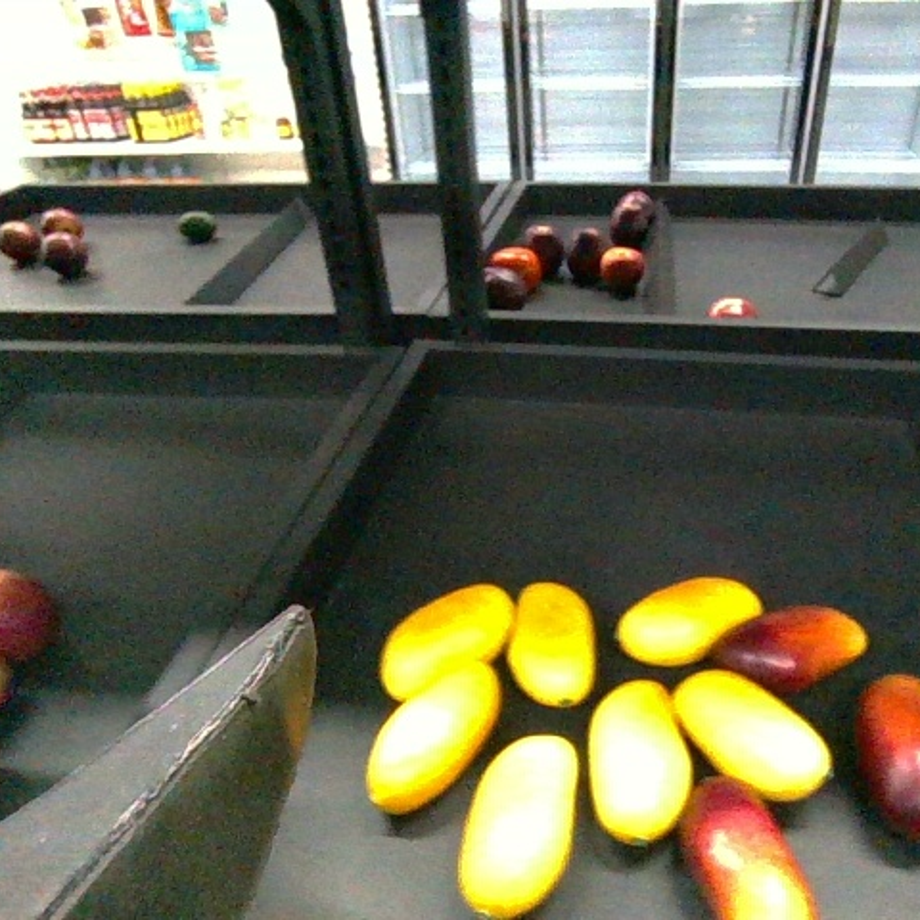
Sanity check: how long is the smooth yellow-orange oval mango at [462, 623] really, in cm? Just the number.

11.4

